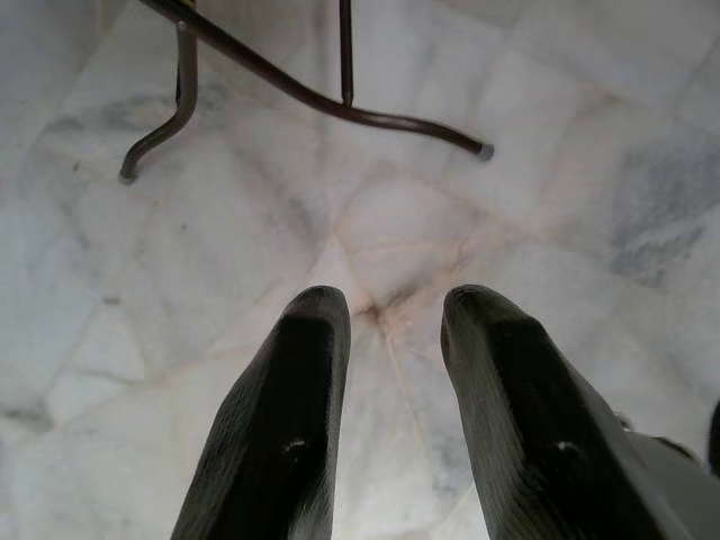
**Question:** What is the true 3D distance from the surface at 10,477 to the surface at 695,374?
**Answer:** 1117 mm

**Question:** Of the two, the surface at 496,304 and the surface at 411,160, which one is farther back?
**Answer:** the surface at 411,160

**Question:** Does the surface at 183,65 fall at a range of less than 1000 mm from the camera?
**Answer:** yes

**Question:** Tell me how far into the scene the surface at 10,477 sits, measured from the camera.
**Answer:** 801 mm

